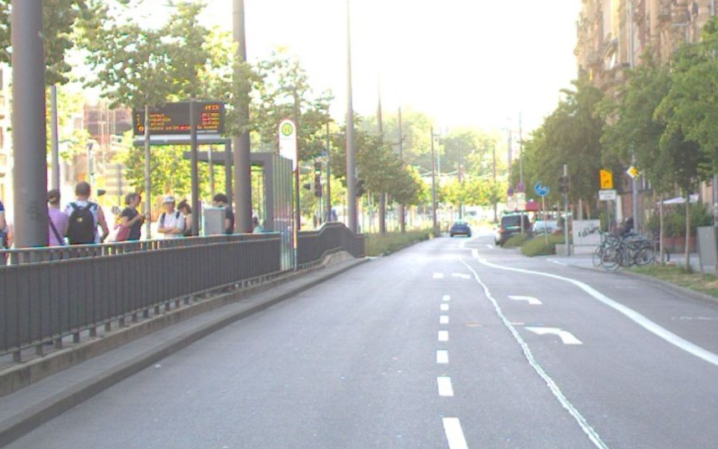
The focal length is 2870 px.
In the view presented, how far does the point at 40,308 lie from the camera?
24.3 metres

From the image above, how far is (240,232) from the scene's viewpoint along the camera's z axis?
48.7 meters

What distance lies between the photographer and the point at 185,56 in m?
43.1

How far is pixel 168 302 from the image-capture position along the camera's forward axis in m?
35.1

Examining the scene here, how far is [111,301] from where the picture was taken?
2939cm

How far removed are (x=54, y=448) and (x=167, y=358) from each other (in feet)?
32.9

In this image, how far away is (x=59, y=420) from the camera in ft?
68.2

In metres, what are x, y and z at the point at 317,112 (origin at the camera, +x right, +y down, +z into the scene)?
(-1.07, -2.89, 75.04)

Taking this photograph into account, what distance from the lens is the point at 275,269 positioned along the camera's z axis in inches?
2091

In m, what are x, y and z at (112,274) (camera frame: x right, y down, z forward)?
(-2.52, 0.51, 29.51)

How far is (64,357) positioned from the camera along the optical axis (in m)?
25.8

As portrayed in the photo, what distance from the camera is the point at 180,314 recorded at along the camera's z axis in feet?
121

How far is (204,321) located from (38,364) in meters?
14.0

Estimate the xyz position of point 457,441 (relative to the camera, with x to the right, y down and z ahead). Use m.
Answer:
(0.68, 1.50, 19.96)
